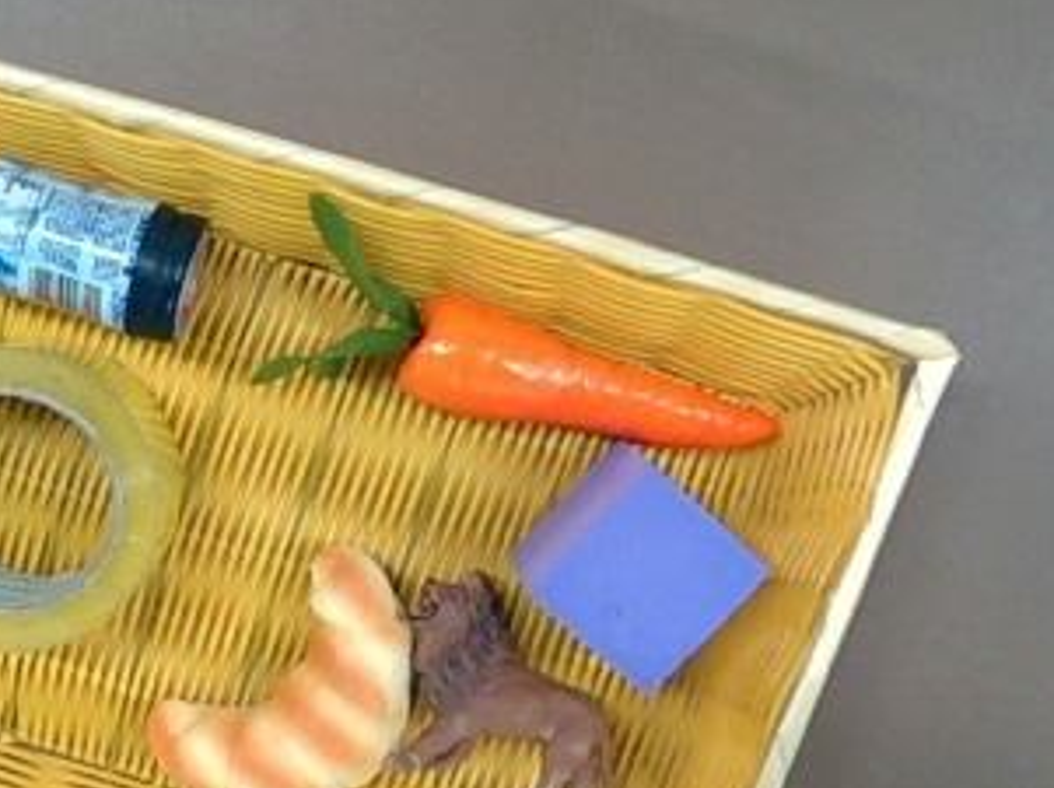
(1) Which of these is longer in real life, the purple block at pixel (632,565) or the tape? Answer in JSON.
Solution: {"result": "tape"}
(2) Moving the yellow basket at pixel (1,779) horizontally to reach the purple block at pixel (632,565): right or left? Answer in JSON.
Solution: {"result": "right"}
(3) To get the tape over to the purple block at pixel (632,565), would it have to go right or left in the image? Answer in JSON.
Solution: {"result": "right"}
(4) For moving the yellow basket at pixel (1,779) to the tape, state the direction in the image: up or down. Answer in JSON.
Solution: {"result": "up"}
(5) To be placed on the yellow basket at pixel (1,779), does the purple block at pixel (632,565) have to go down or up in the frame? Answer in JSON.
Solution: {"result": "down"}
